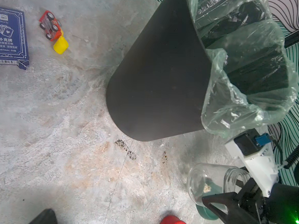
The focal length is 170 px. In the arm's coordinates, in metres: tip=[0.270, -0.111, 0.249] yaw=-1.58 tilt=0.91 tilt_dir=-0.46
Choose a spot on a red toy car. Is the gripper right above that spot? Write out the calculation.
Red toy car: at (50, 25)
Going straight down, the gripper lands at: (72, 189)
Gap right in the image ≈ -0.076 m
Gap up in the image ≈ 0.270 m
Image right, in the arm's axes = (cos(yaw), sin(yaw)) = (cos(-1.58), sin(-1.58)) = (-0.009, -1.000)
Image up, in the arm's axes = (-sin(yaw), cos(yaw)) = (1.000, -0.009)
Move = gap right × image right + gap up × image up = -0.076 × (-0.009, -1.000) + 0.270 × (1.000, -0.009) = (0.271, 0.074) m
Target = tip + move = (0.270, -0.111) + (0.271, 0.074) = (0.541, -0.037) m
Distance to move = √(0.271² + 0.074²) = 0.281 m
Lined up (within 0.02 m)? 0.281 ≥ 0.02, so no
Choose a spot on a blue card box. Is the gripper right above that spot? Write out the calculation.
Blue card box: at (3, 34)
Going straight down, the gripper lands at: (72, 189)
Gap right in the image ≈ -0.137 m
Gap up in the image ≈ 0.225 m
Image right, in the arm's axes = (cos(yaw), sin(yaw)) = (cos(-1.58), sin(-1.58)) = (-0.009, -1.000)
Image up, in the arm's axes = (-sin(yaw), cos(yaw)) = (1.000, -0.009)
Move = gap right × image right + gap up × image up = -0.137 × (-0.009, -1.000) + 0.225 × (1.000, -0.009) = (0.226, 0.135) m
Target = tip + move = (0.270, -0.111) + (0.226, 0.135) = (0.496, 0.024) m
Distance to move = √(0.226² + 0.135²) = 0.263 m
Lined up (within 0.02 m)? 0.263 ≥ 0.02, so no
